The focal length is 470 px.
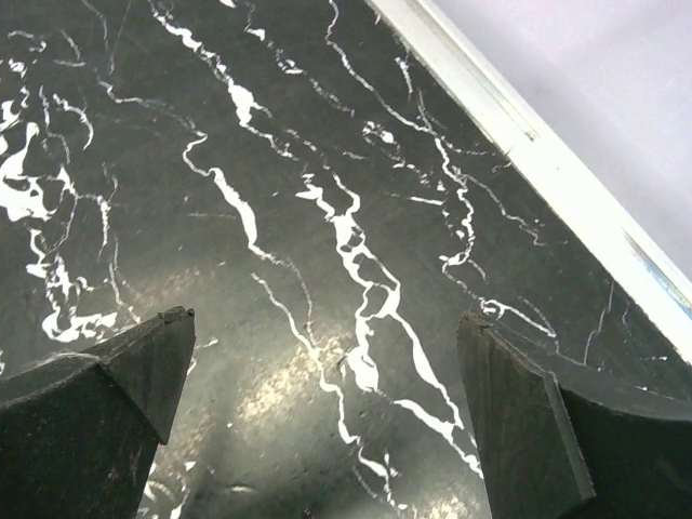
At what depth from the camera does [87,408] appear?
8.7 centimetres

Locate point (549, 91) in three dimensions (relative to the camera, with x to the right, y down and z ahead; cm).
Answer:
(13.2, -10.9, 30.2)

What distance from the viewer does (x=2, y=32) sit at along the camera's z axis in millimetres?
267

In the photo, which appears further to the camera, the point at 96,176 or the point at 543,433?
the point at 96,176

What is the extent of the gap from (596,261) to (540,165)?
0.064 meters

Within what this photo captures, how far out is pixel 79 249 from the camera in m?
0.224

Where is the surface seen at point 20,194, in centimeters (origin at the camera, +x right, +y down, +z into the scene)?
(-16.2, -3.2, 23.1)

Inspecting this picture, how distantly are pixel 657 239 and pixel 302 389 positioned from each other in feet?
0.775

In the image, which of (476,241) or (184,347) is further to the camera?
(476,241)

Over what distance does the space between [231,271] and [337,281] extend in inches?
2.05

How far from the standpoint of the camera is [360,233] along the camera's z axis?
245 millimetres

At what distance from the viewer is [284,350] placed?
21.7 centimetres

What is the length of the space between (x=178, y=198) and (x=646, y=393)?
0.716 ft

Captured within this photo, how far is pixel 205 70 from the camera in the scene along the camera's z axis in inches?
10.78

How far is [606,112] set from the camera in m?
0.280

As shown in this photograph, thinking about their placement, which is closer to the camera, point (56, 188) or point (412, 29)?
point (56, 188)

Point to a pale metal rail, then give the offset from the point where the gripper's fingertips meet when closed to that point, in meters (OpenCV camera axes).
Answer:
[580, 207], offset (0.143, -0.049, 0.121)

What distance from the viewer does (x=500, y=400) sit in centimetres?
11.0
